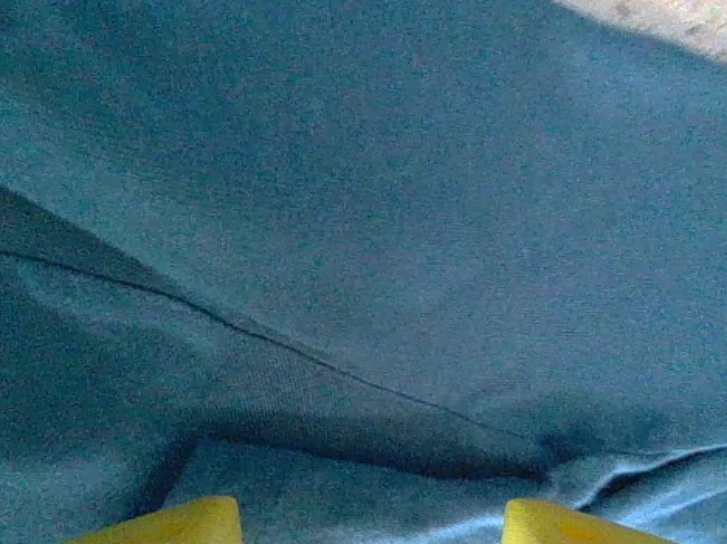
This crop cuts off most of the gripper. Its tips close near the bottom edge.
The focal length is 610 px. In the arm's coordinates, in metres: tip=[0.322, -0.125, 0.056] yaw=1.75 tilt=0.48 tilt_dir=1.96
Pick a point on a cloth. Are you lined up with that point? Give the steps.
Cloth: pixel (337, 234)
Spot straight below the gripper: (280, 402)
Gap right in the image ≈ 0.014 m
Gap up in the image ≈ 0.036 m
Image right, in the arm's axes = (cos(yaw), sin(yaw)) = (cos(1.75), sin(1.75)) = (-0.178, 0.984)
Image up, in the arm's axes = (-sin(yaw), cos(yaw)) = (-0.984, -0.178)
Move = gap right × image right + gap up × image up = 0.014 × (-0.178, 0.984) + 0.036 × (-0.984, -0.178) = (-0.038, 0.007) m
New position = tip + move = (0.322, -0.125) + (-0.038, 0.007) = (0.284, -0.118) m
Distance to move = √((-0.038)² + 0.007²) = 0.039 m
Lined up (within 0.02 m)? 0.039 ≥ 0.02, so no
